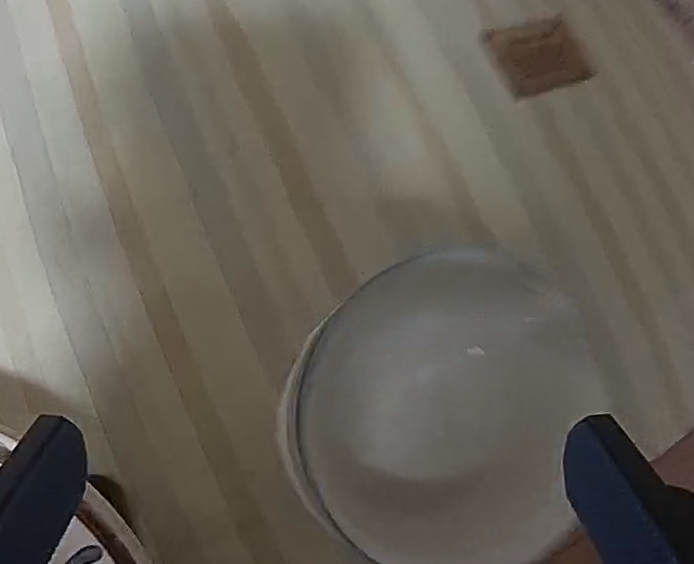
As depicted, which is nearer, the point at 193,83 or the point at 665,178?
the point at 193,83

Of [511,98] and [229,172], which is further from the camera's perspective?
[511,98]

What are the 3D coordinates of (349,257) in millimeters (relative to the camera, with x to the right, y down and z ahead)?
(1, -11, 307)

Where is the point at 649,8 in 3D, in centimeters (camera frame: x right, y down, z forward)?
(23.1, -20.2, 41.6)

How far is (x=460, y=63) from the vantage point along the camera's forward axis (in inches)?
13.85

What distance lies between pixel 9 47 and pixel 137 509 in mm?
237

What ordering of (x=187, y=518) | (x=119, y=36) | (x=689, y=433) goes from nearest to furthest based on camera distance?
(x=187, y=518) < (x=119, y=36) < (x=689, y=433)

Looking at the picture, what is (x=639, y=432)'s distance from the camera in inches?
13.07

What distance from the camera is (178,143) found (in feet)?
0.976

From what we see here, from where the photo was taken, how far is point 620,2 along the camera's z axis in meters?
0.407

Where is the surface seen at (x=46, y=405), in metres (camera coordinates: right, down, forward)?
(-0.130, 0.056, 0.256)

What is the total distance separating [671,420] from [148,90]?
34.4 cm

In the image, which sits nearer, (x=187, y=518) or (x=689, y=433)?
(x=187, y=518)

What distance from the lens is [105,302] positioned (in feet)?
0.895

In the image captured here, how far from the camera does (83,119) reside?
0.287 meters

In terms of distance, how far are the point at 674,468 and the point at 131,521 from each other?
0.296 metres

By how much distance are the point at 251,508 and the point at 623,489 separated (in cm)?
21.3

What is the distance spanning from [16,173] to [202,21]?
126 millimetres

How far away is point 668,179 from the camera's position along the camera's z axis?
37.8 centimetres

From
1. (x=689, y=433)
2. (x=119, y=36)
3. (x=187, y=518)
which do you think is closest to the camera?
(x=187, y=518)

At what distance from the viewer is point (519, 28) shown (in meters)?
0.372

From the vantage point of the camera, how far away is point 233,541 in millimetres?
265

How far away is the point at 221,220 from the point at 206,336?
2.16 inches
